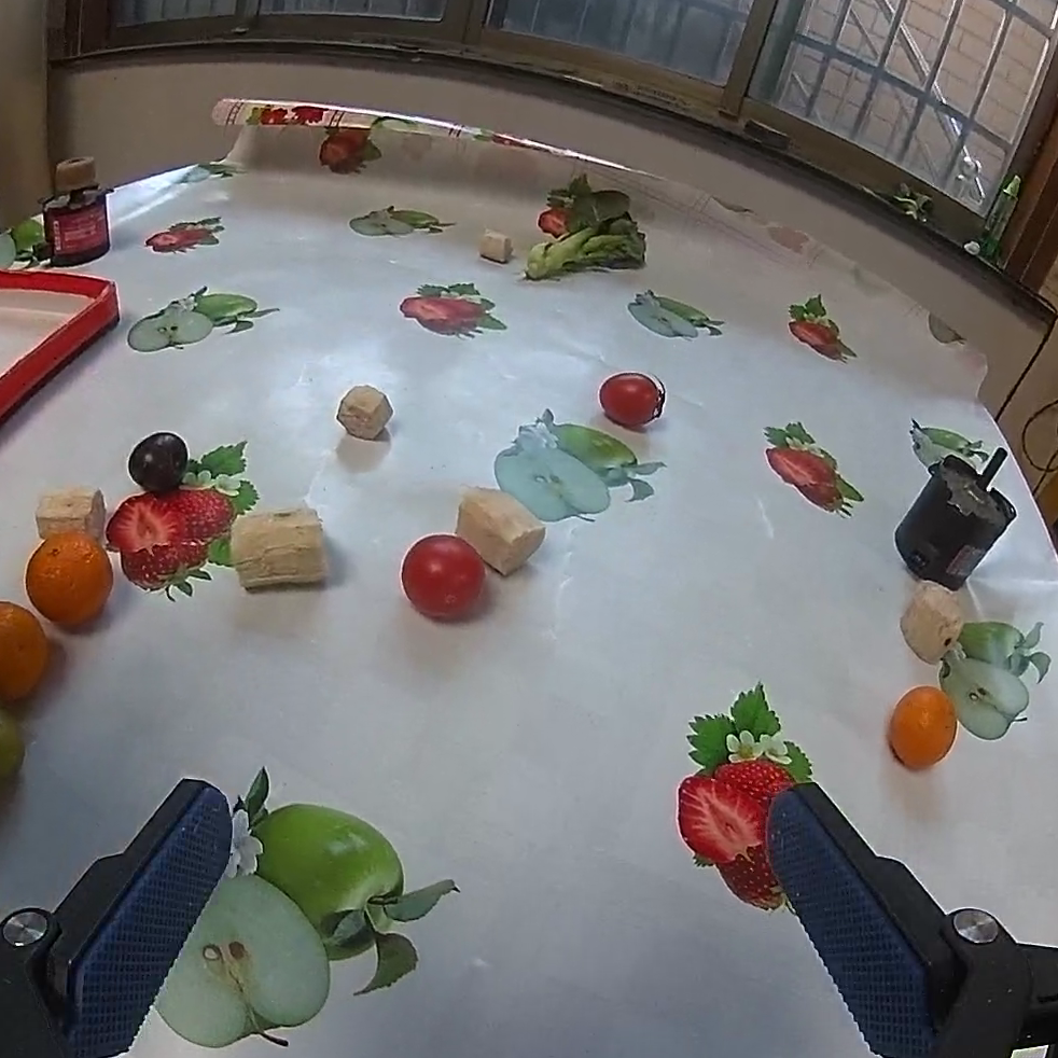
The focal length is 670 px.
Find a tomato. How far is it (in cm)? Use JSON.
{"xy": [442, 575], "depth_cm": 24.8}
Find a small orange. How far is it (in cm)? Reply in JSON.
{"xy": [923, 726], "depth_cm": 24.0}
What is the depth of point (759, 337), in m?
0.520
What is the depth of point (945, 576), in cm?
33.7
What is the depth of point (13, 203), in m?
1.337
